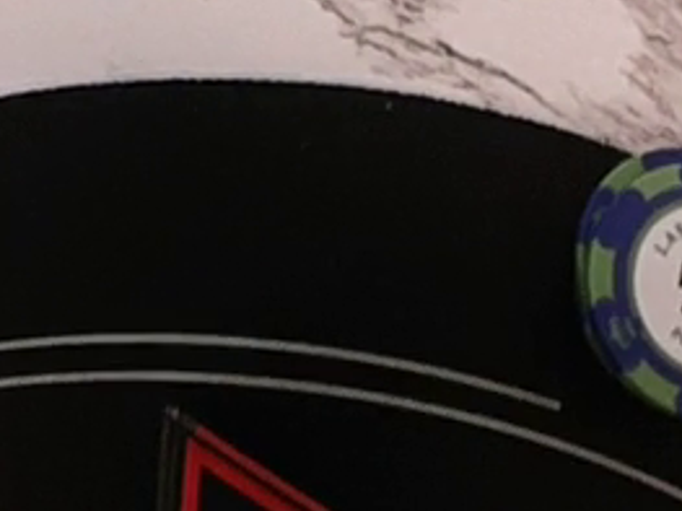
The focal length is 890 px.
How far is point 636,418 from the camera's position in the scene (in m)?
0.138

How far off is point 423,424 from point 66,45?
0.095 meters

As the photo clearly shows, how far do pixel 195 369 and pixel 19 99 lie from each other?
0.197 ft

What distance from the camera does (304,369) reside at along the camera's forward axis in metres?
0.140

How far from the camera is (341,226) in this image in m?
0.147

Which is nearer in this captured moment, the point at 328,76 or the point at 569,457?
the point at 569,457

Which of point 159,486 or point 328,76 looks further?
point 328,76

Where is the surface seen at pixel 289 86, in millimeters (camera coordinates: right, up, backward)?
(-9, 29, -154)

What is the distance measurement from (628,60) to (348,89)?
53 millimetres

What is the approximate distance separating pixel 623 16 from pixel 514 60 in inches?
0.98

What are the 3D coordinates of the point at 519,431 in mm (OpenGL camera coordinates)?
(28, -28, -138)

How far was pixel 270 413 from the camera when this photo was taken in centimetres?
13.8

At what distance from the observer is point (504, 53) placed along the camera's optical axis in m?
0.159

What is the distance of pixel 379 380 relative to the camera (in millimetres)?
140

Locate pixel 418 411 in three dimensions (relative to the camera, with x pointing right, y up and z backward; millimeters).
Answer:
(12, -24, -139)

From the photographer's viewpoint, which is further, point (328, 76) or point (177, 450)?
point (328, 76)

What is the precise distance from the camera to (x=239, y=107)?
15.3 centimetres

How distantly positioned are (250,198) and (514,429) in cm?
5.7

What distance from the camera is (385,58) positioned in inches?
6.25

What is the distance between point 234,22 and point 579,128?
0.065m

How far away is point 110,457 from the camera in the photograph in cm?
13.6
